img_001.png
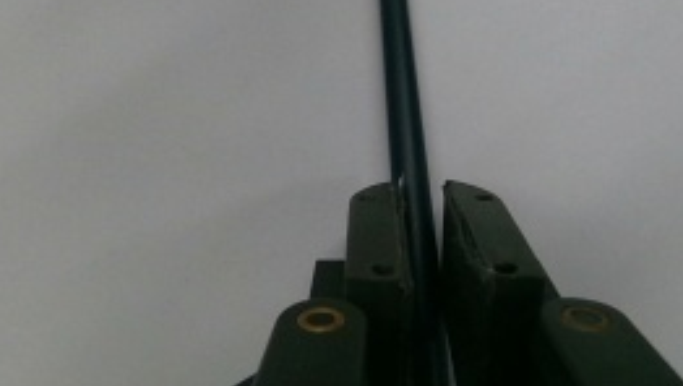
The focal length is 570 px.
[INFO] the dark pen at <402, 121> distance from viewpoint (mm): 115
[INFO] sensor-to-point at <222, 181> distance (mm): 118
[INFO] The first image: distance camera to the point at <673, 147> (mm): 112
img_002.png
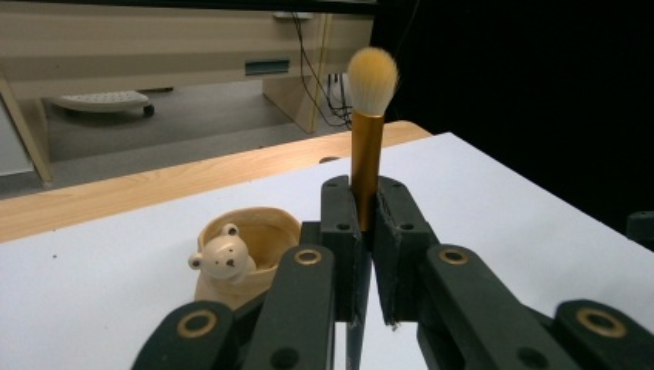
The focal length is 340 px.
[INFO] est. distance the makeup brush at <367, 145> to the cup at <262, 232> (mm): 205
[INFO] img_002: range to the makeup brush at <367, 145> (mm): 92
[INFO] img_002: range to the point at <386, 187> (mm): 104
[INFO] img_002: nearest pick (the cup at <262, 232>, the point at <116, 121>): cup at <262, 232>
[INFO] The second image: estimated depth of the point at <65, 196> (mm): 385
